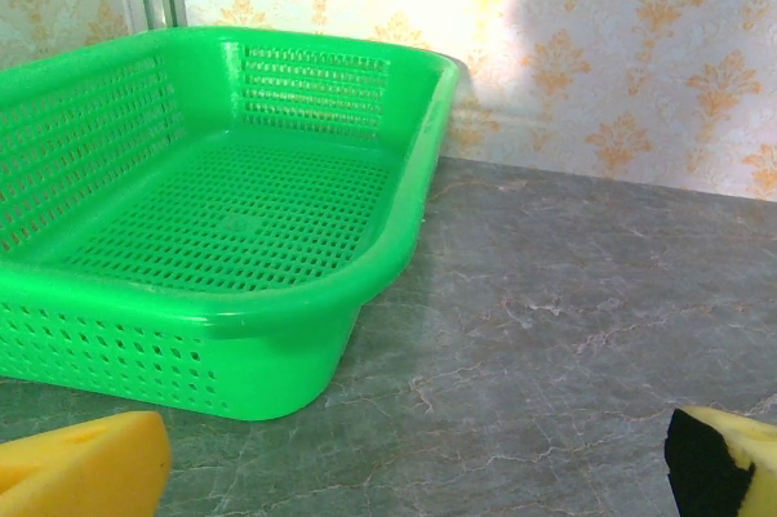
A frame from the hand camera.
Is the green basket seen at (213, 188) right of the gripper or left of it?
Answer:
left
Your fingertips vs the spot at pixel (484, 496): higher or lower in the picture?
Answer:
higher
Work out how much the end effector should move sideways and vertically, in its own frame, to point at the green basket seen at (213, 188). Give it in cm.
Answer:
left by 15.7; down by 5.8
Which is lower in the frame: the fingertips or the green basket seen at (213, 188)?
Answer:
the fingertips
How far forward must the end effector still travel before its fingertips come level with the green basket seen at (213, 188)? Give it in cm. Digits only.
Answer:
30.4
